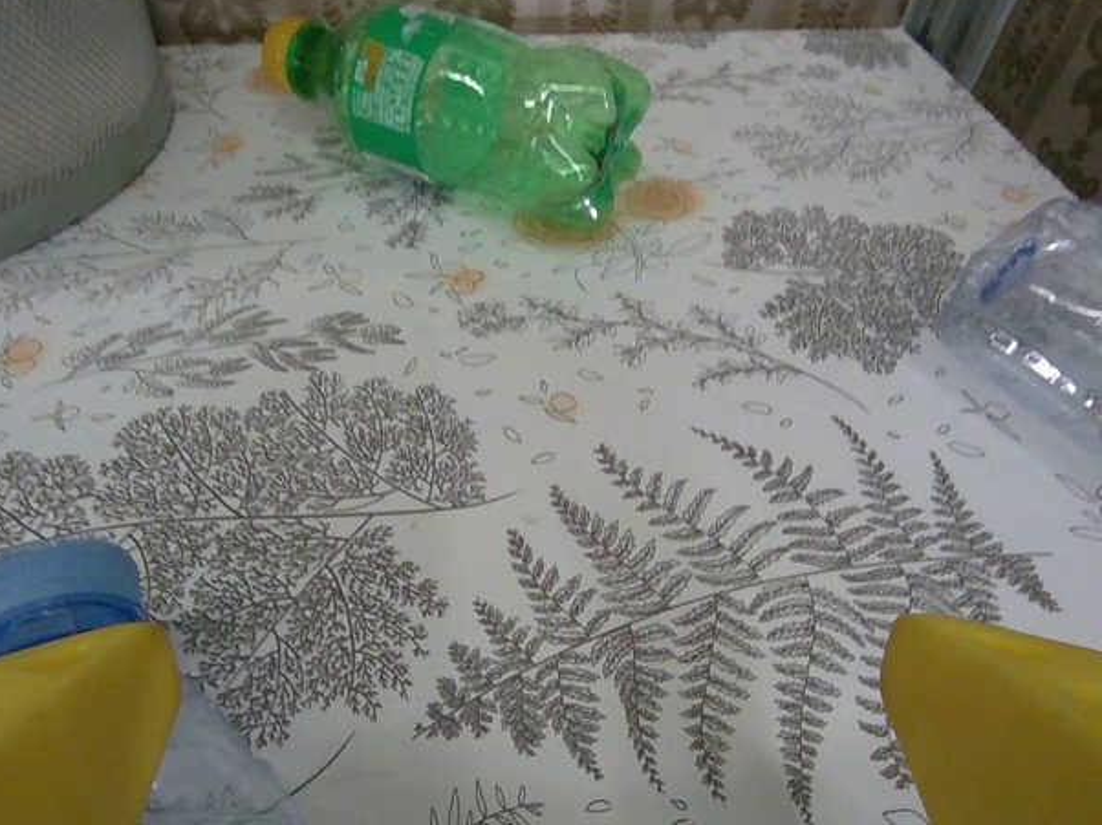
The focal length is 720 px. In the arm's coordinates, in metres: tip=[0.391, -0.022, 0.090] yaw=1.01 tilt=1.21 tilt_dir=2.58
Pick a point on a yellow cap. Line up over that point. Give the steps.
Yellow cap: at (282, 39)
Going straight down, the gripper lands at: (529, 805)
Gap right in the picture ~ -0.093 m
Gap up in the picture ~ 0.261 m
Picture right, in the arm's axes = (cos(yaw), sin(yaw)) = (cos(1.01), sin(1.01)) = (0.532, 0.847)
Picture up, in the arm's axes = (-sin(yaw), cos(yaw)) = (-0.847, 0.532)
Move = gap right * picture right + gap up * picture up = -0.093 * (0.532, 0.847) + 0.261 * (-0.847, 0.532) = (-0.271, 0.060) m
Goal = tip + move = (0.391, -0.022) + (-0.271, 0.060) = (0.120, 0.038) m
Distance to move = sqrt((-0.271)**2 + 0.060**2) = 0.278 m
Lined up before moving (within 0.02 m)? 0.278 >= 0.02, so no
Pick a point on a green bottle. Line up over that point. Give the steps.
Green bottle: at (480, 112)
Going straight down, the gripper lands at: (529, 805)
Gap right in the picture ~ -0.013 m
Gap up in the picture ~ 0.203 m
Picture right, in the arm's axes = (cos(yaw), sin(yaw)) = (cos(1.01), sin(1.01)) = (0.532, 0.847)
Picture up, in the arm's axes = (-sin(yaw), cos(yaw)) = (-0.847, 0.532)
Move = gap right * picture right + gap up * picture up = -0.013 * (0.532, 0.847) + 0.203 * (-0.847, 0.532) = (-0.179, 0.097) m
Goal = tip + move = (0.391, -0.022) + (-0.179, 0.097) = (0.212, 0.075) m
Distance to move = sqrt((-0.179)**2 + 0.097**2) = 0.204 m
Lined up before moving (within 0.02 m)? 0.204 >= 0.02, so no
